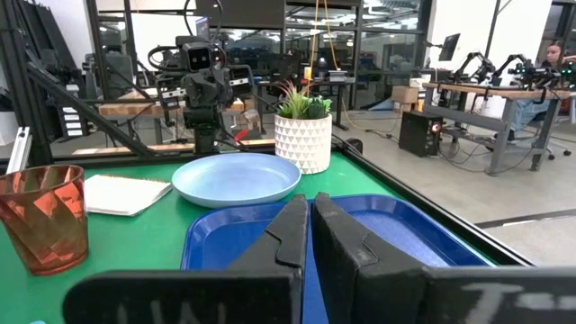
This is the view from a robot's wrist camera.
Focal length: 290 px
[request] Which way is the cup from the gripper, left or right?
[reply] Left
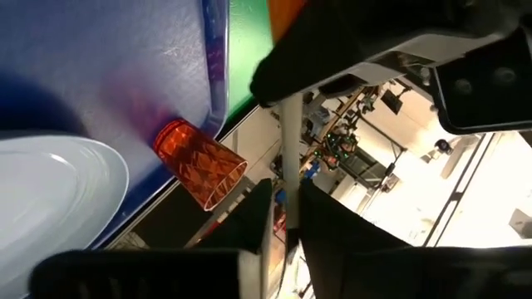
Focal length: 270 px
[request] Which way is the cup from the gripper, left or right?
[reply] Left
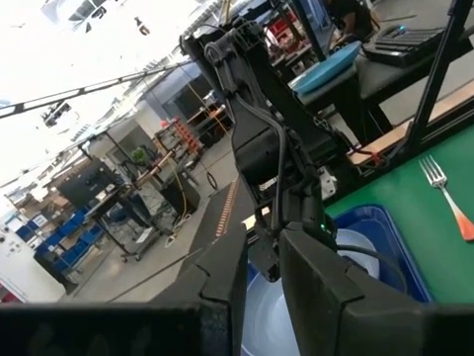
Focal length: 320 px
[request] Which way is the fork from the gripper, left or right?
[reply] Right
